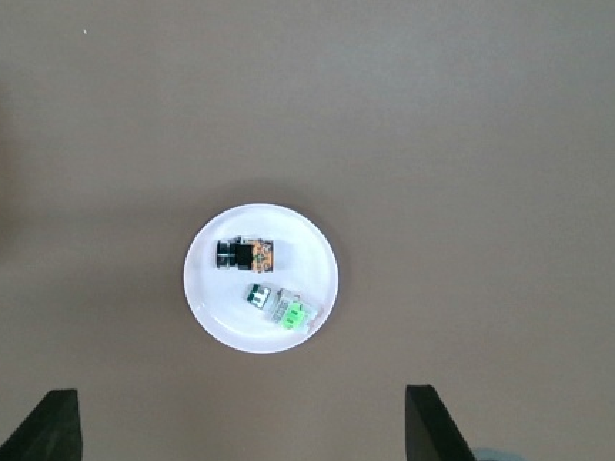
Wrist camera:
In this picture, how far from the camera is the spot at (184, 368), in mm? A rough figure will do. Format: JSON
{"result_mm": 699}

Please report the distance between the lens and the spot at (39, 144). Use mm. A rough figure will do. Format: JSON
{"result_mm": 640}

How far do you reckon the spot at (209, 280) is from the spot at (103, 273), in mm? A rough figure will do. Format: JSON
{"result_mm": 133}

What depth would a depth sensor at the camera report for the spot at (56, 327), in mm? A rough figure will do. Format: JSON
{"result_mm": 686}

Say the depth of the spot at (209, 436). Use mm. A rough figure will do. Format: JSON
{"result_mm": 718}

